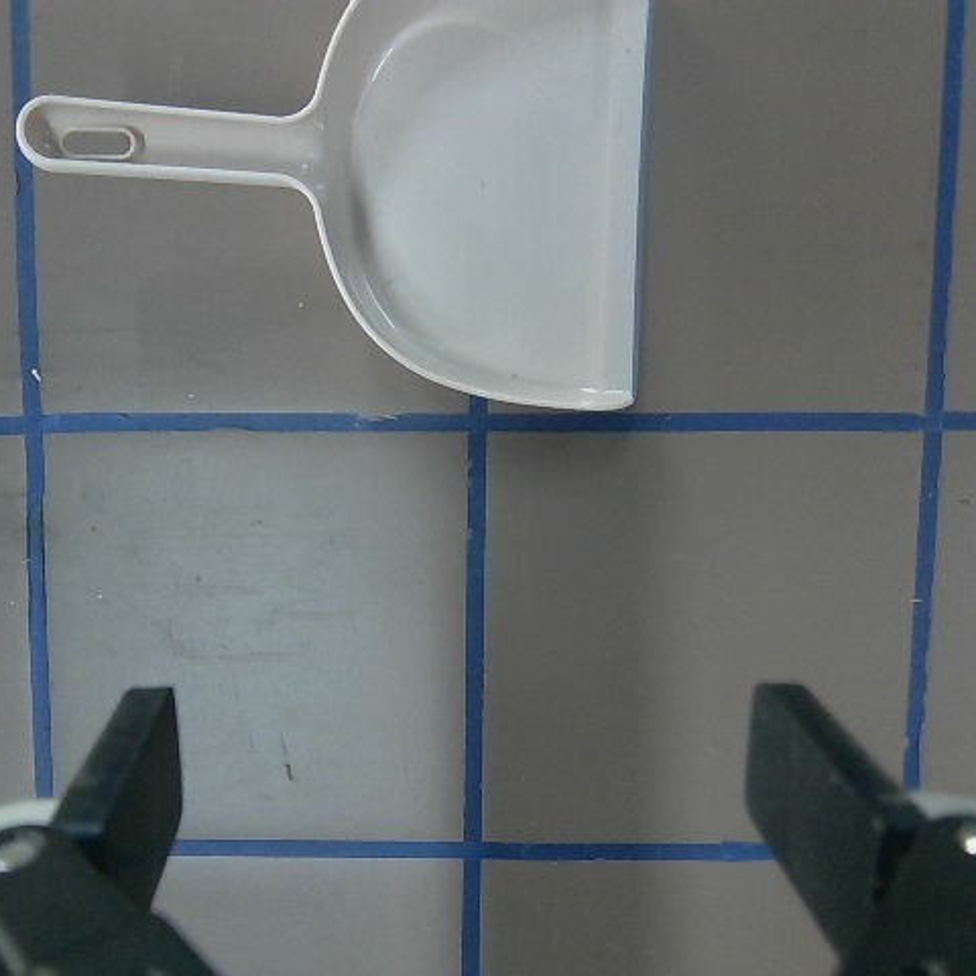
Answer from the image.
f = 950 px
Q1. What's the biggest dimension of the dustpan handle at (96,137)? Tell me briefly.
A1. It's 13.9 centimetres long.

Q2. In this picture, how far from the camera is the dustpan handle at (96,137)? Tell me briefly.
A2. It's roughly 43.2 centimetres from the lens.

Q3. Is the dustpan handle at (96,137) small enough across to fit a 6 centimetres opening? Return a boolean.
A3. True

